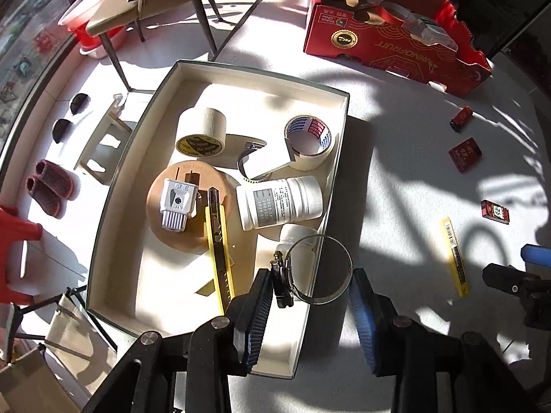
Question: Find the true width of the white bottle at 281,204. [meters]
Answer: 0.038 m

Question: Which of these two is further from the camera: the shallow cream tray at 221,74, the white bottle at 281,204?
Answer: the shallow cream tray

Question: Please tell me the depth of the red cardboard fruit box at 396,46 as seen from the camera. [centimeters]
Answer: 25.9 cm

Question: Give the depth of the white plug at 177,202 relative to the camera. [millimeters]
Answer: 183 mm

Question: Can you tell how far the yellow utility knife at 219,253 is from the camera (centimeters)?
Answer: 19.4 cm

